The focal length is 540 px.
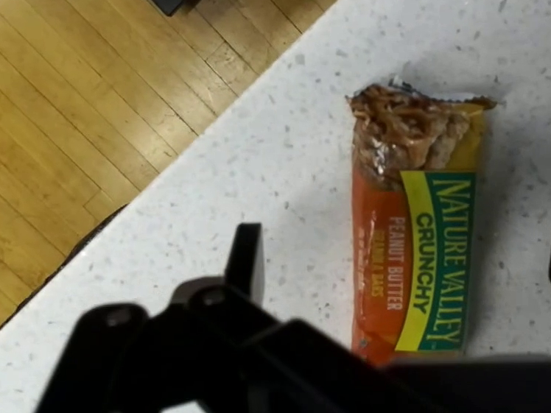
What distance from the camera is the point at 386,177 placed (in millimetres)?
178

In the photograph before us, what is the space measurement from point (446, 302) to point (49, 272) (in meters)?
1.076

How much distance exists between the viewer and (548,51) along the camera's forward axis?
0.181 meters

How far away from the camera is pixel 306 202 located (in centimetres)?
20.8

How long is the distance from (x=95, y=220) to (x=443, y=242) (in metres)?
0.991

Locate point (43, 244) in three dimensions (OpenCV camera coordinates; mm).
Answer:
(-462, 76, 1111)

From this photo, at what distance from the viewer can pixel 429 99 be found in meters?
0.180

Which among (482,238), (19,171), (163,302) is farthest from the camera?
(19,171)

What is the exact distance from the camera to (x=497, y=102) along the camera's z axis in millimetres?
189

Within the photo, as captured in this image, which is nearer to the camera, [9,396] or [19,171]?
[9,396]

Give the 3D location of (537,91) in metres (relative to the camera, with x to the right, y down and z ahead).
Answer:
(0.093, -0.041, 0.186)

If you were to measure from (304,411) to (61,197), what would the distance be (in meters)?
1.079

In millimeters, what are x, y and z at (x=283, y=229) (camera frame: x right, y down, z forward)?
(4, 9, 212)

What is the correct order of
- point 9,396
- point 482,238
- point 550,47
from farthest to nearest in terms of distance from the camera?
point 9,396 → point 482,238 → point 550,47

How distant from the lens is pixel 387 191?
0.179m

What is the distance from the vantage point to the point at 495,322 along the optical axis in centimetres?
21.1

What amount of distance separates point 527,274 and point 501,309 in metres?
0.017

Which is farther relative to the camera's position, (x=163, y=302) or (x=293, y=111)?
(x=163, y=302)

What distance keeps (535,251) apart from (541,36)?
0.079 metres

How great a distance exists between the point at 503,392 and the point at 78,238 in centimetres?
109.7

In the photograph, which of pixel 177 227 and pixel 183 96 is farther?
pixel 183 96

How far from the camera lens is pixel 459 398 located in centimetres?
8.7

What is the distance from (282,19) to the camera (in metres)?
0.947
